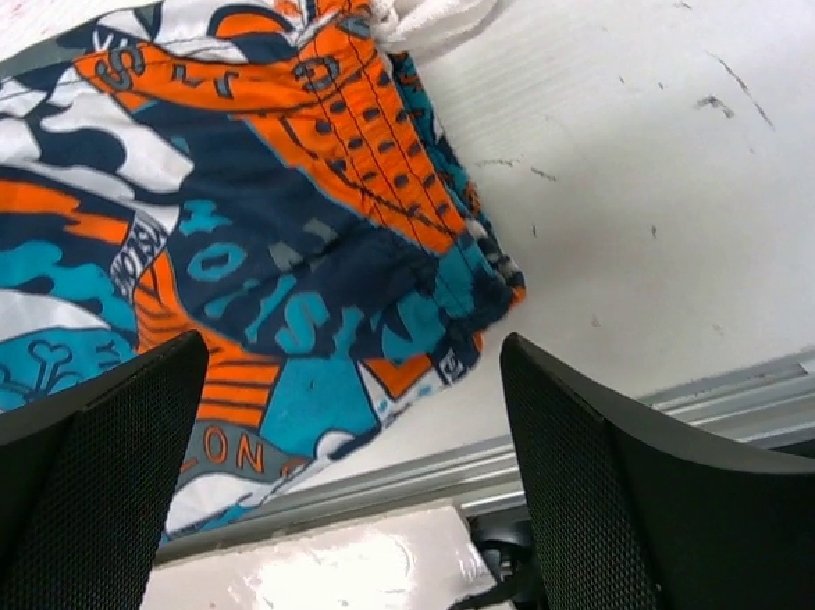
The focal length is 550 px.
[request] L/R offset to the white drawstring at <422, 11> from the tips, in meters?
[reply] It's 0.024 m to the right.
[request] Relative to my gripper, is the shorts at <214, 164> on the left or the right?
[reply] Left, I think.
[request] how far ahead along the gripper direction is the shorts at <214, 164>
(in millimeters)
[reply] Close to 78 mm.
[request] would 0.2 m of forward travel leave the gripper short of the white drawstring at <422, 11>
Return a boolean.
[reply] False
